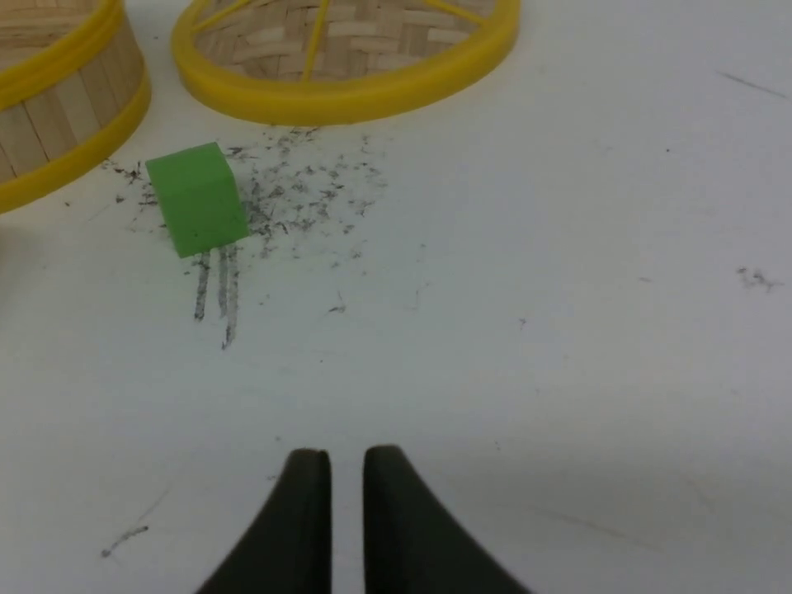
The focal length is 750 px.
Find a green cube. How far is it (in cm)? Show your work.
Location: (192, 178)
Opposite edges: (183, 150), (214, 247)
Span in the image = sqrt((214 - 183)**2 + (247 - 150)**2) = 102 px
Physical span ~ 4.7 cm
Distance from the camera = focal length * physical span / span in the image = 750 * 4.7 / 102 = 34.6 cm
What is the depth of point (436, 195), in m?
0.363
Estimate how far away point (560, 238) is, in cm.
32.9
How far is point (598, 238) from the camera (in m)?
0.326
